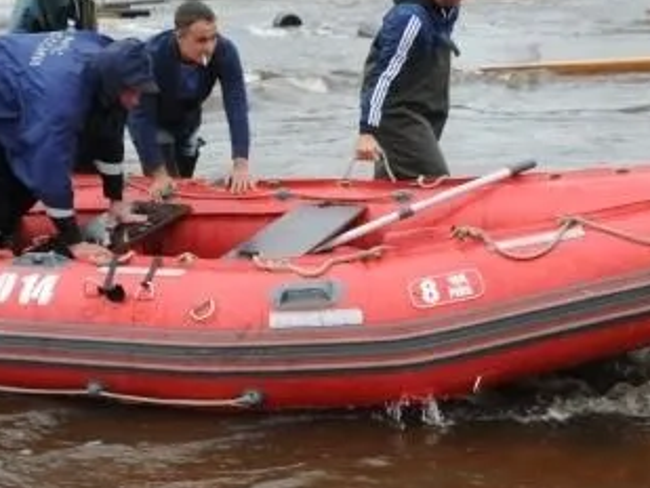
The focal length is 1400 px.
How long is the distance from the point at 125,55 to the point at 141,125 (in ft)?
3.86

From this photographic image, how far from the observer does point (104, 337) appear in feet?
17.6

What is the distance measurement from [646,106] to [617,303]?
26.4ft

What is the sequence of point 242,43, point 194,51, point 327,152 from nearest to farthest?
point 194,51 < point 327,152 < point 242,43

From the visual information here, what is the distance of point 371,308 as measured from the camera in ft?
16.8

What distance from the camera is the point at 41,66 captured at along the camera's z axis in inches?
212

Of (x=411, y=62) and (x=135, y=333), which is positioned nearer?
(x=135, y=333)

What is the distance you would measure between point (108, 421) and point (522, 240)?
174cm

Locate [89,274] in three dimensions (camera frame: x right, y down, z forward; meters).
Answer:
(-0.91, 0.12, 5.52)

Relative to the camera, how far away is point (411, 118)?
6.54 m

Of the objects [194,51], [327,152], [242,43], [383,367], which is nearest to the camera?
[383,367]

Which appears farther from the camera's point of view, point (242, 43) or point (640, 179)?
point (242, 43)

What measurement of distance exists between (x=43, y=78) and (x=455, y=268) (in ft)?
5.64

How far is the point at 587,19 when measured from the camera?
22.8m

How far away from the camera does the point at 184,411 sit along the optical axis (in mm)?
5493

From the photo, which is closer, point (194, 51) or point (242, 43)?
point (194, 51)

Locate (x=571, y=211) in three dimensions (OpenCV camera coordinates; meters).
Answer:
(0.99, -0.13, 5.64)

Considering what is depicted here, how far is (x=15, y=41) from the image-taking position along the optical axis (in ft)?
18.2

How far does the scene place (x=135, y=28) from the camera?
69.5ft

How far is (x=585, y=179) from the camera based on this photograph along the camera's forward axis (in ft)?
19.0

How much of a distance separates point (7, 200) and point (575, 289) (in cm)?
245

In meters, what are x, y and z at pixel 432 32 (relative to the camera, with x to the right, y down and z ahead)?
(0.49, -0.96, 6.35)

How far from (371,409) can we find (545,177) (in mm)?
1301
